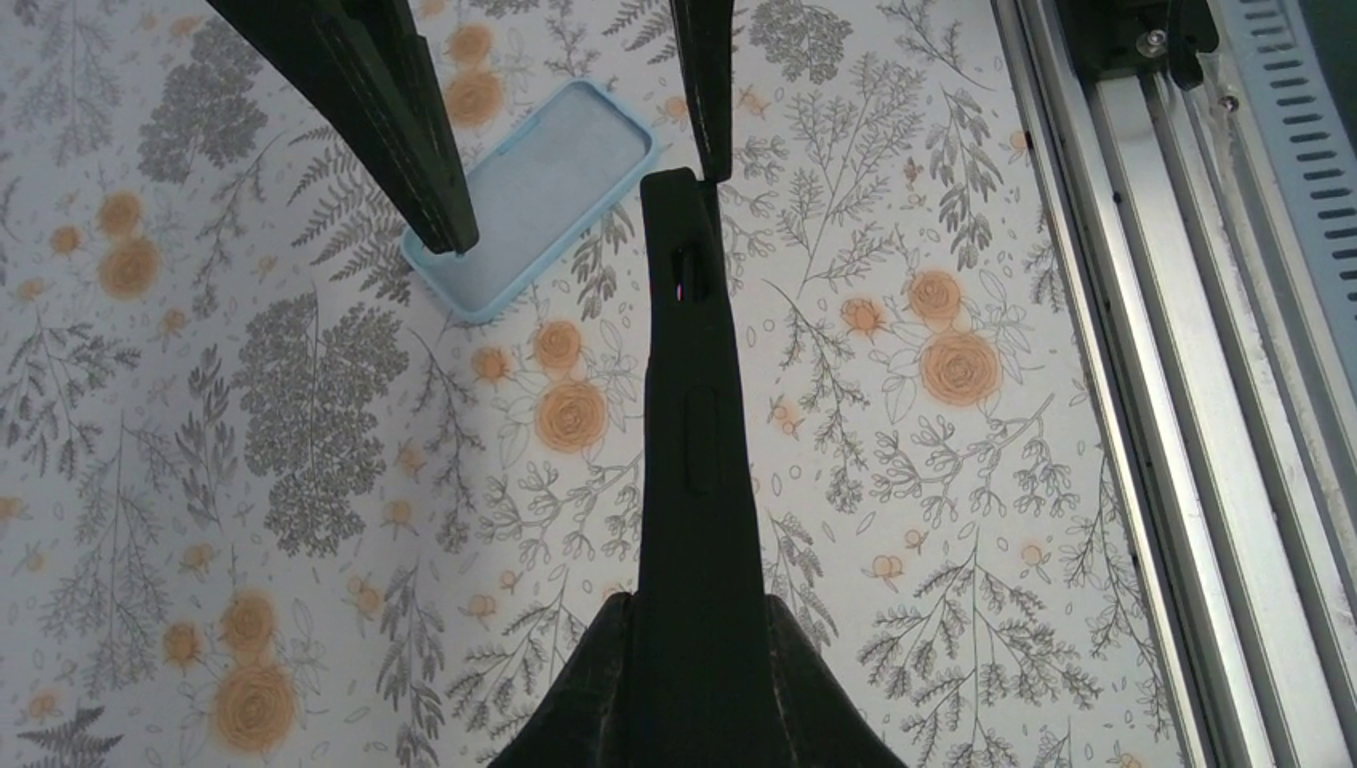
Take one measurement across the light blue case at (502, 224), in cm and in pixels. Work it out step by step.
Real span ≈ 15.6 cm
Endpoints: (433, 289), (626, 109)
Span in the image = √((626 − 433)² + (289 − 109)²) = 264 px
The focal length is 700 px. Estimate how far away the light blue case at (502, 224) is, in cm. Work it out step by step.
Depth = focal length × real span / span in the image = 700 × 15.6 / 264 = 41.4 cm
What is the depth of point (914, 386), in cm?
35.4
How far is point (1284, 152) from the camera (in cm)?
35.6
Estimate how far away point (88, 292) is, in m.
0.429
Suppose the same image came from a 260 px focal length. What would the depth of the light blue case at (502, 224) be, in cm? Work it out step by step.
Depth = focal length × real span / span in the image = 260 × 15.6 / 264 = 15.4 cm
